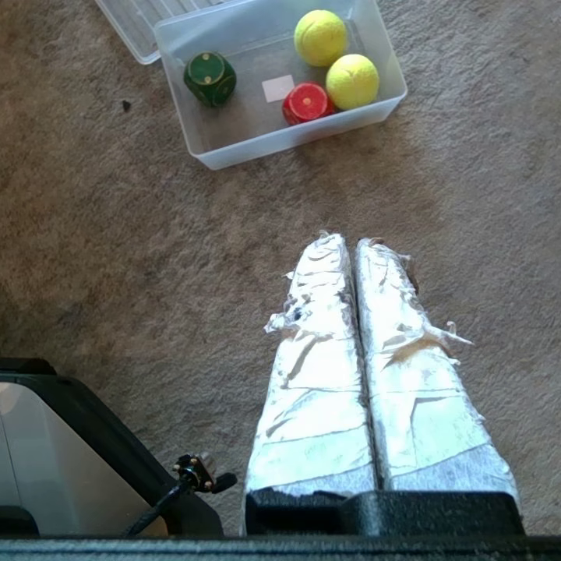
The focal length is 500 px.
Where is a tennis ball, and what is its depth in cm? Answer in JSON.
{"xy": [321, 29], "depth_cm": 61.5}
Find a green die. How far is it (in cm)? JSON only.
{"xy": [209, 76], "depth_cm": 60.6}
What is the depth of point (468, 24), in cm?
67.8
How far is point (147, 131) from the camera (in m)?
0.655
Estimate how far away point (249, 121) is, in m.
0.656
